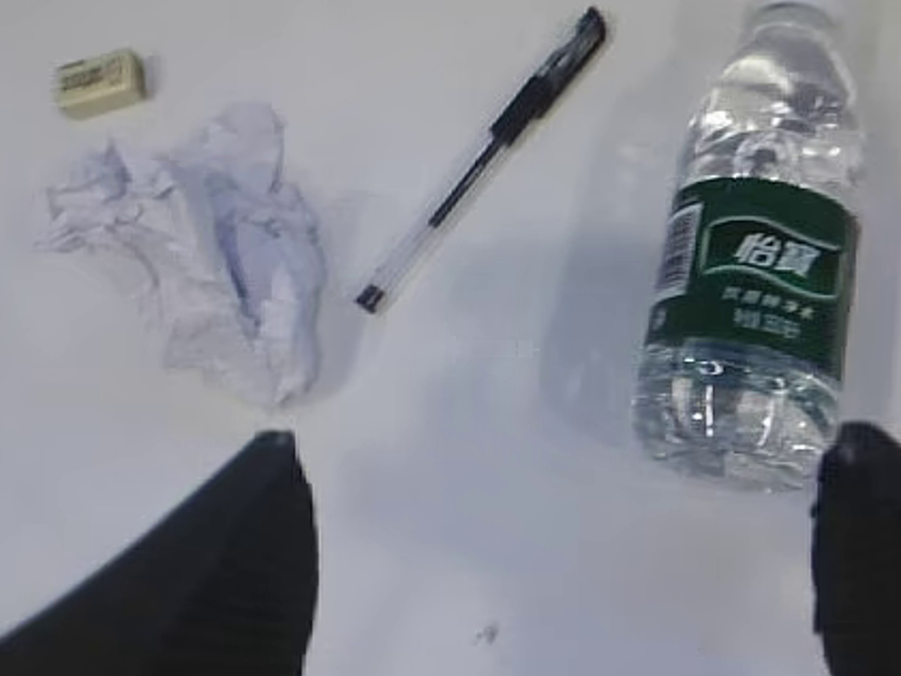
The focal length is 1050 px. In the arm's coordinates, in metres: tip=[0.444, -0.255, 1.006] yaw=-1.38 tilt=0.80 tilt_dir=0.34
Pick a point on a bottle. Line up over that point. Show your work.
Bottle: pixel (769, 268)
Spot straight below the gripper: (655, 568)
Gap right in the picture ≈ 0.040 m
Gap up in the picture ≈ 0.080 m
Picture right, in the arm's axes = (cos(yaw), sin(yaw)) = (cos(-1.38), sin(-1.38)) = (0.190, -0.982)
Picture up, in the arm's axes = (-sin(yaw), cos(yaw)) = (0.982, 0.190)
Move = gap right · picture right + gap up · picture up = 0.040 · (0.190, -0.982) + 0.080 · (0.982, 0.190) = (0.086, -0.024) m
New position = tip + move = (0.444, -0.255) + (0.086, -0.024) = (0.530, -0.279) m
Length of the move = √(0.086² + (-0.024)²) = 0.089 m
Already lined up (within 0.02 m)? 0.089 ≥ 0.02, so no
